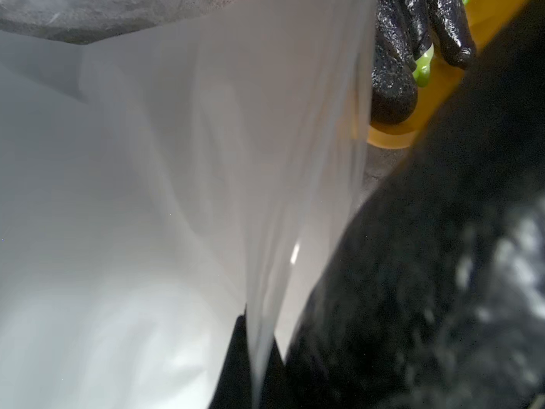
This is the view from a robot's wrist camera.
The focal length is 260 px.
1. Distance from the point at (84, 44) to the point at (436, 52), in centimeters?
Approximately 30.5cm.
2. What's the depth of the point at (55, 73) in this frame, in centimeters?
13.9cm or so.
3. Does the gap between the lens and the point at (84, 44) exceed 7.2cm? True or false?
true
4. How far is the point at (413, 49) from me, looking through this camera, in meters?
0.233m, roughly.
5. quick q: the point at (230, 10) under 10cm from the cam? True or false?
false
